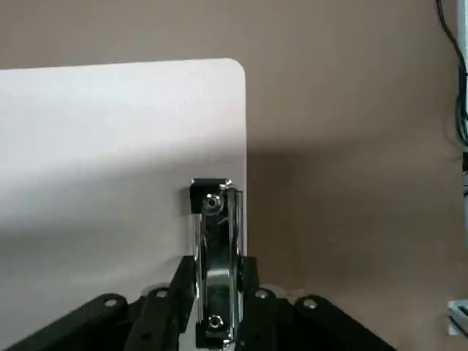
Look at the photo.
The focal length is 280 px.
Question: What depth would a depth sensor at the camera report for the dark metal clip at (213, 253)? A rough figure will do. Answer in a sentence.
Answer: It's roughly 15 cm from the lens.

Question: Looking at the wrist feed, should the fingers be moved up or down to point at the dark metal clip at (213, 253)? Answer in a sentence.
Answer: Nudge it up.

